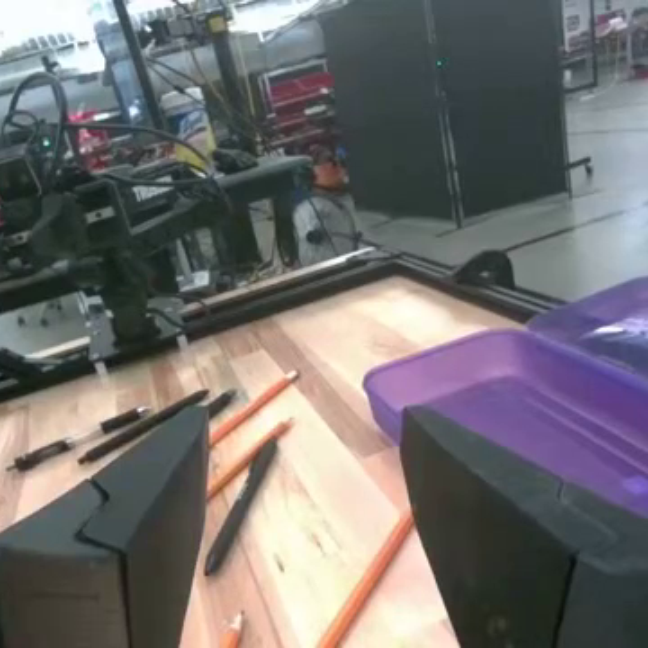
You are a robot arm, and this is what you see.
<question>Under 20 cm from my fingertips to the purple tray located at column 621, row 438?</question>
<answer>No</answer>
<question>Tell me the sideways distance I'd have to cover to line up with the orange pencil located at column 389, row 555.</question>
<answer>Should be 6.7 cm right.</answer>
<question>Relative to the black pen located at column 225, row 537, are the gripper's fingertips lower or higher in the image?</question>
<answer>In the image, the gripper's fingertips appear higher than the black pen located at column 225, row 537.</answer>
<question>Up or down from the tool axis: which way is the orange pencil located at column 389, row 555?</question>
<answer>Shift down.</answer>
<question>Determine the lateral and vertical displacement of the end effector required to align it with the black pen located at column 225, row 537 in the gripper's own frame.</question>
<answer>You'd move 2.7 cm left and 20.1 cm down.</answer>
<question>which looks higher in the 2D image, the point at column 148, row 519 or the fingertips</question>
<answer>The fingertips are higher in the 2D image.</answer>
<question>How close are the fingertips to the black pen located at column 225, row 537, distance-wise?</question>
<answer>About 29.2 cm straight-line.</answer>
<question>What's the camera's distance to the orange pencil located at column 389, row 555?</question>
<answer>About 32.9 cm from the camera.</answer>
